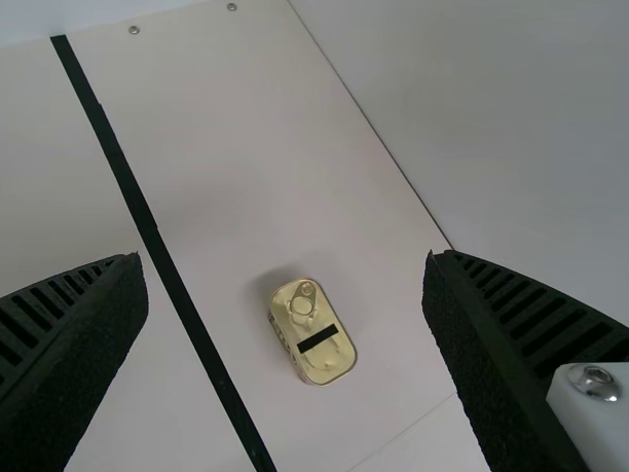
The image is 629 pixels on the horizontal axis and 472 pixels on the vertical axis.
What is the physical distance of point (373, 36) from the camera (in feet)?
1.57

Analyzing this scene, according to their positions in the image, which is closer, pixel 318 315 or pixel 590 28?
pixel 590 28

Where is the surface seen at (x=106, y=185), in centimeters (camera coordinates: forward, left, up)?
(44.6, 23.1, 5.6)

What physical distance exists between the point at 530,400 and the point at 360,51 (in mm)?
519

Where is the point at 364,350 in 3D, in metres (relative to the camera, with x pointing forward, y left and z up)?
(0.436, -0.054, -0.123)

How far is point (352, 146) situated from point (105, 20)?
14.09 inches

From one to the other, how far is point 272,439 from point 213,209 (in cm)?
25.0

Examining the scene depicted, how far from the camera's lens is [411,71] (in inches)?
17.73

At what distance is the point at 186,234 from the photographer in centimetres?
44.3

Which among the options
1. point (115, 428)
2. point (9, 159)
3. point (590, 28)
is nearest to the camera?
point (590, 28)

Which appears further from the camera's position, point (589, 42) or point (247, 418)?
point (247, 418)

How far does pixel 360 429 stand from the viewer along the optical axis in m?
0.41

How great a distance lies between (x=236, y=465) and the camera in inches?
14.73

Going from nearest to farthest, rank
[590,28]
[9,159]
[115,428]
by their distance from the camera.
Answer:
[590,28], [115,428], [9,159]

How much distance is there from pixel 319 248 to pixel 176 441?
0.24 m

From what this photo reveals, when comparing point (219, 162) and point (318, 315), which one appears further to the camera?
point (219, 162)

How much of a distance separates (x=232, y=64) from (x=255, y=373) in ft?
1.29

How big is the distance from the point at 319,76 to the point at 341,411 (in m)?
0.43

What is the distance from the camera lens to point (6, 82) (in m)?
0.47

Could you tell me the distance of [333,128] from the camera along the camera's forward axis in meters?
0.53

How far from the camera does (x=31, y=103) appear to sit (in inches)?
18.25

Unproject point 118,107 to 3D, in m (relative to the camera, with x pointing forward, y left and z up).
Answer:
(0.483, 0.236, 0.155)

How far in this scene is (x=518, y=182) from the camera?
0.39m
